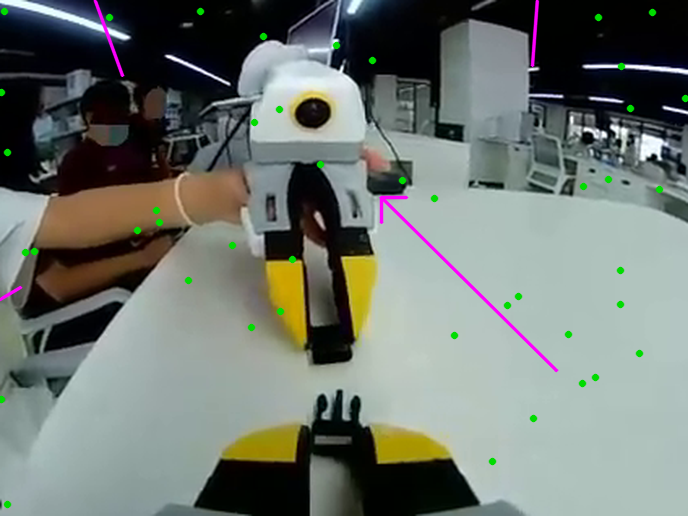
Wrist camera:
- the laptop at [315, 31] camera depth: 28 in
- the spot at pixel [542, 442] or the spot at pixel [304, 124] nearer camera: the spot at pixel [542, 442]
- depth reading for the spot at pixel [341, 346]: 7 in
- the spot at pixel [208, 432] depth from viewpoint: 5 in
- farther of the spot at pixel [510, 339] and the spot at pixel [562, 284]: the spot at pixel [562, 284]
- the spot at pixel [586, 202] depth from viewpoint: 23 in
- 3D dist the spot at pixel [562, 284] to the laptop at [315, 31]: 31 in
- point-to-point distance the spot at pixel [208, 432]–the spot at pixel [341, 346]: 3 in
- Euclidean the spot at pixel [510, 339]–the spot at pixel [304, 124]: 7 in
